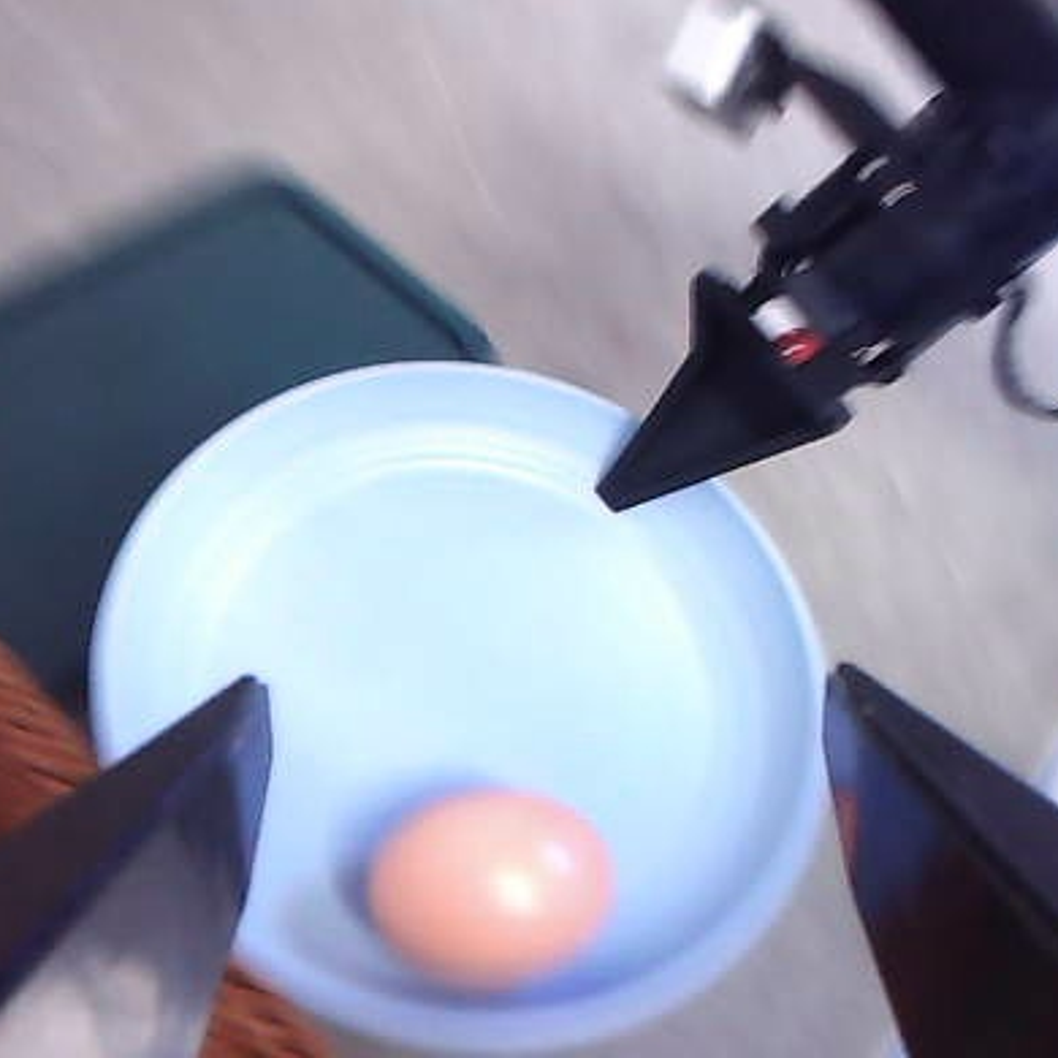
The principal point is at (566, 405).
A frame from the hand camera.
Using a camera-centered coordinate system with x right, y down, z forward, where is the egg, in cm?
Answer:
[-1.8, 11.9, 30.7]
